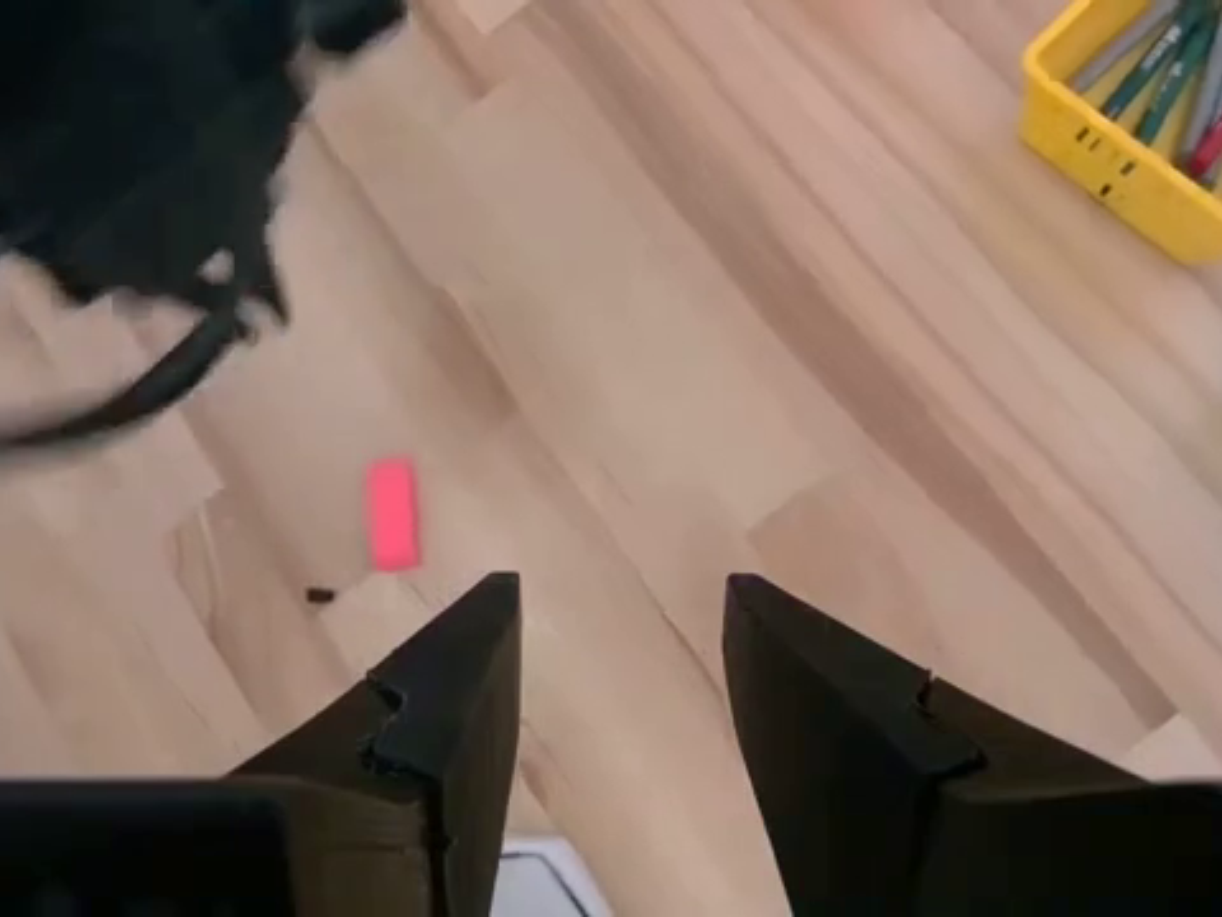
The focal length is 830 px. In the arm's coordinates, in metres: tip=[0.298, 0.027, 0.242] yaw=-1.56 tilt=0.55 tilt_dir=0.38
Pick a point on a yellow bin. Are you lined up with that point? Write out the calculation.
Yellow bin: pixel (1202, 225)
Going straight down, the gripper lands at: (707, 594)
Error right in the image ~ 0.183 m
Error up in the image ~ 0.131 m
Image right, in the arm's axes = (cos(yaw), sin(yaw)) = (cos(-1.56), sin(-1.56)) = (0.011, -1.000)
Image up, in the arm's axes = (-sin(yaw), cos(yaw)) = (1.000, 0.011)
Move = error right * image right + error up * image up = 0.183 * (0.011, -1.000) + 0.131 * (1.000, 0.011) = (0.133, -0.182) m
Target = tip + move = (0.298, 0.027) + (0.133, -0.182) = (0.431, -0.155) m
Length of the move = sqrt(0.133**2 + (-0.182)**2) = 0.225 m
Lined up (within 0.02 m)? 0.225 >= 0.02, so no
